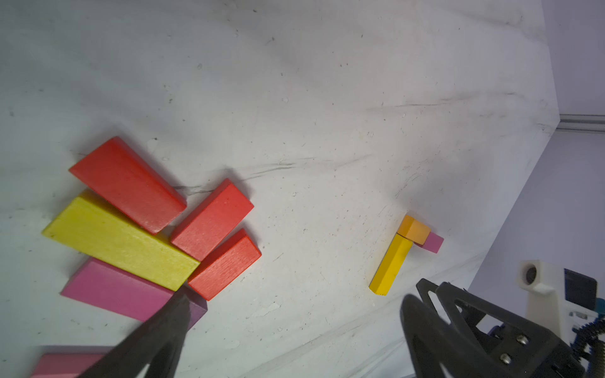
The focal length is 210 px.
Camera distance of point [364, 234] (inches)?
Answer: Roughly 11.4 inches.
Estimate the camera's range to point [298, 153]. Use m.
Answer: Roughly 0.204 metres.
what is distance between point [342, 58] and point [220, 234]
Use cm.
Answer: Looks like 18.4 centimetres.
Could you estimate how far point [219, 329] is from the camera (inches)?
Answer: I'd estimate 8.6 inches.
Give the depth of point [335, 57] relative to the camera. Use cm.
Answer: 19.5 centimetres or so.
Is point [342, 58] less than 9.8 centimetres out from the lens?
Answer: nope
